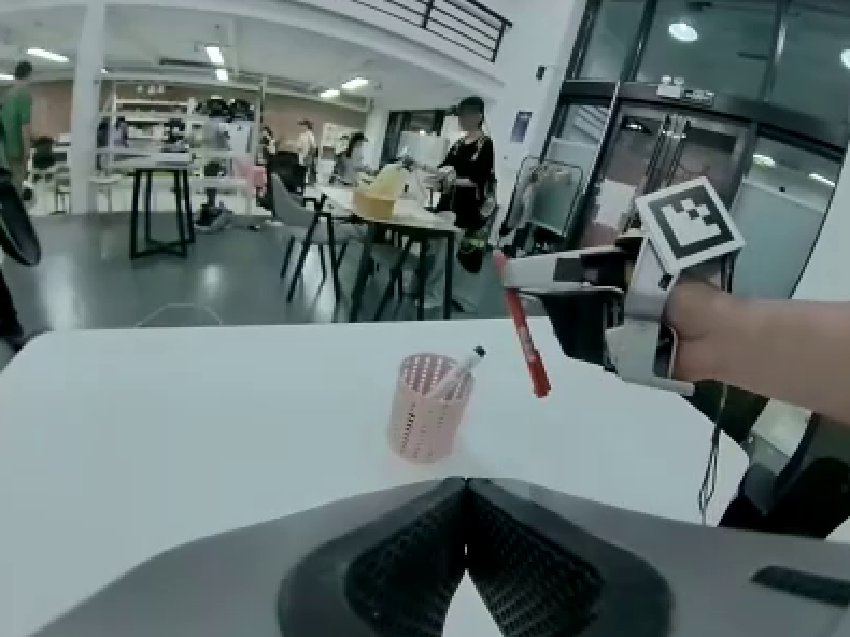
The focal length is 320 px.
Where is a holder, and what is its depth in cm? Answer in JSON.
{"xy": [425, 405], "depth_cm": 32.7}
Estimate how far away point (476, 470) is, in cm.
37.4
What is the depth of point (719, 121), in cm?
257.5
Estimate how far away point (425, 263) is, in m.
1.987
